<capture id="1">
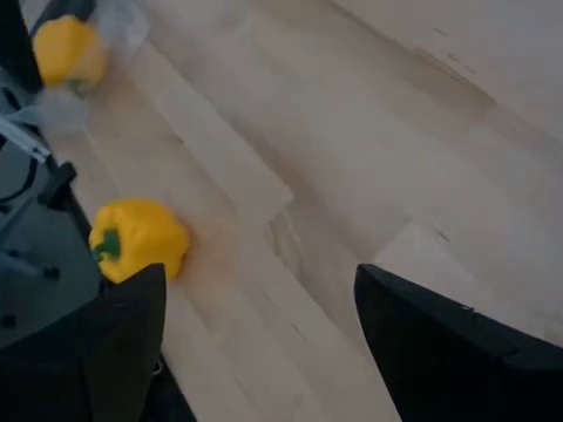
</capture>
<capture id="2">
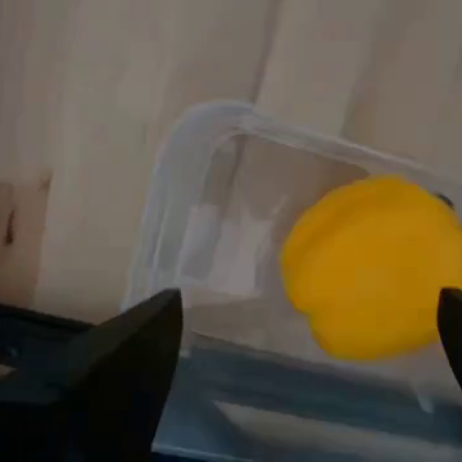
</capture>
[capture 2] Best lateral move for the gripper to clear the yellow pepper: left.
